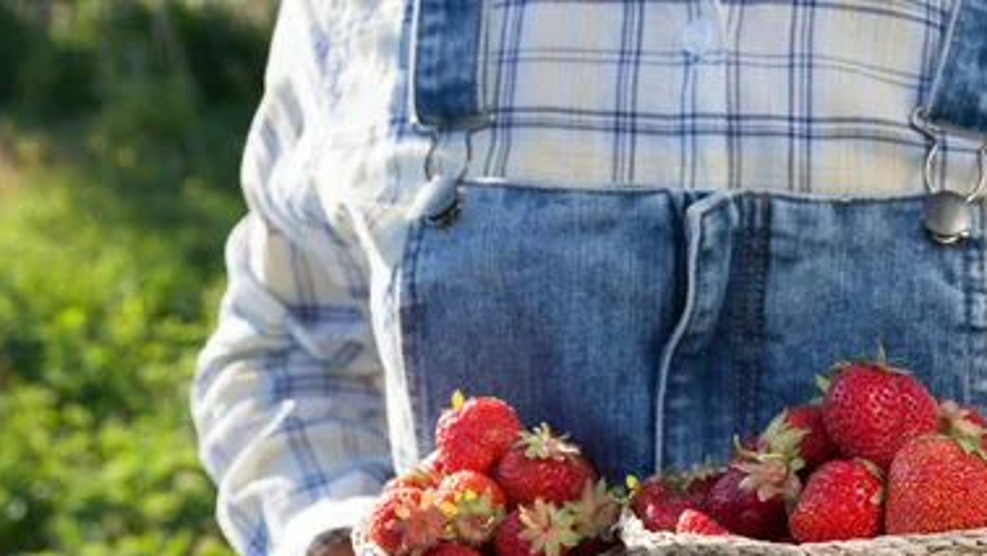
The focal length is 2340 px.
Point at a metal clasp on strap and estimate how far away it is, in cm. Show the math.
Position in the image: (943, 199)
Endpoints: (951, 244), (954, 131)
Size in pixels = sqrt((954 - 951)**2 + (244 - 131)**2) = 113 px
Physical size ~ 4.6 cm
Depth = focal length * physical size / size in pixels = 2340 * 4.6 / 113 = 95.3 cm
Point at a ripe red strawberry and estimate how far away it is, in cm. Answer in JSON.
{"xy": [941, 486], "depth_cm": 87.7}
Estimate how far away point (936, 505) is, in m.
0.878
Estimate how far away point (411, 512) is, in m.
0.955
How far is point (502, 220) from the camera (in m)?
1.003
